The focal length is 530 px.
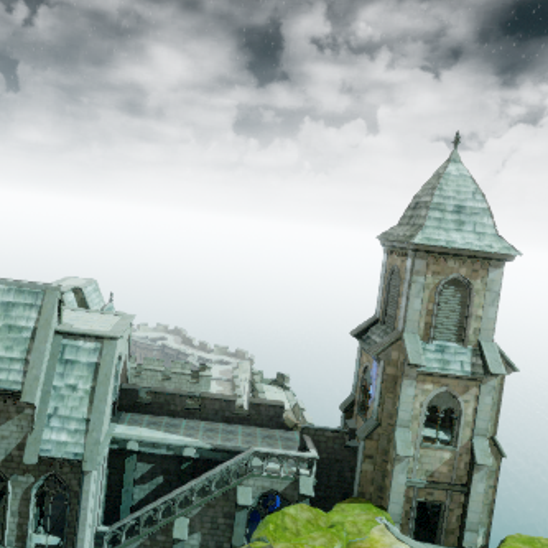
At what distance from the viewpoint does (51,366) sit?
27804mm

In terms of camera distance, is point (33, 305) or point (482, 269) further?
point (482, 269)

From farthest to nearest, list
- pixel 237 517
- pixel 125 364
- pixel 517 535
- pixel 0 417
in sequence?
pixel 125 364 → pixel 517 535 → pixel 237 517 → pixel 0 417

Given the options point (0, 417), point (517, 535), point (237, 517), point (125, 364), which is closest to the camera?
point (0, 417)

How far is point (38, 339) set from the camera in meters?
26.8

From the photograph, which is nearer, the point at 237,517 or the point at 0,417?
the point at 0,417

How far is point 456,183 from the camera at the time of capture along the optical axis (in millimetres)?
30488

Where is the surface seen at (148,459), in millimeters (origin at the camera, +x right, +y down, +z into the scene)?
(-7493, 11013, 30802)

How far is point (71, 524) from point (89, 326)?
10.5 metres

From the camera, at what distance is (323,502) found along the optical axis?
32.4 metres

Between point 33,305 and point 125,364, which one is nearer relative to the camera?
point 33,305

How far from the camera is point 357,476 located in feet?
100

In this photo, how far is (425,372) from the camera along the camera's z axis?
29085 millimetres

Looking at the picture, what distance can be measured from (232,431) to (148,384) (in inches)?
824

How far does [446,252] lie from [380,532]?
14.2 meters

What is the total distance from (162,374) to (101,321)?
2162cm

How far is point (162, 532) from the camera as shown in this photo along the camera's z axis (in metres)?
28.7

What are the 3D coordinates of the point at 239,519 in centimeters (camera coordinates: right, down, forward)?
(-202, 1316, 2877)

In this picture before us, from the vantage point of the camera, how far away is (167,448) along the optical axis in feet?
100

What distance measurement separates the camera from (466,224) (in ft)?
98.3

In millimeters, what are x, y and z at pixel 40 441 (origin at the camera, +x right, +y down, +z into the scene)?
(-12269, 8847, 26570)

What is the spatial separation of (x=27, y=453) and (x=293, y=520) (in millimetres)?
13818

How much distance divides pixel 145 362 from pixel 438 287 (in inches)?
1387
